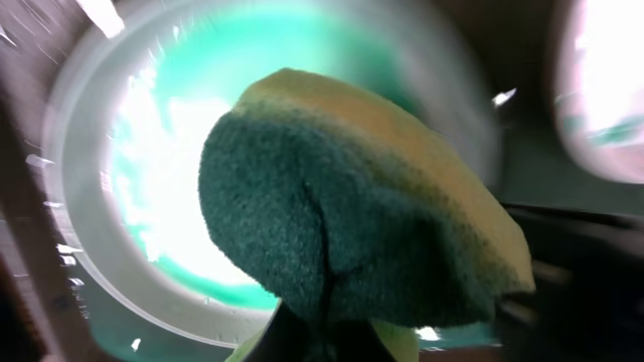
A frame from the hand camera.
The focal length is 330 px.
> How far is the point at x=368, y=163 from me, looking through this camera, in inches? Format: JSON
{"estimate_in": 2.7}
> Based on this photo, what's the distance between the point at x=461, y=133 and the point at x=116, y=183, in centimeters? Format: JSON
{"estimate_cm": 16.6}
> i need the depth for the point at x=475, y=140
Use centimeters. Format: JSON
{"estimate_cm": 16.4}
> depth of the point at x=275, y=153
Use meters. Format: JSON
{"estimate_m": 0.070}
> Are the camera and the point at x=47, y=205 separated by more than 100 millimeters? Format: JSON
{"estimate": true}
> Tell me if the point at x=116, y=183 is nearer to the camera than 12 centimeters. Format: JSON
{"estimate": false}
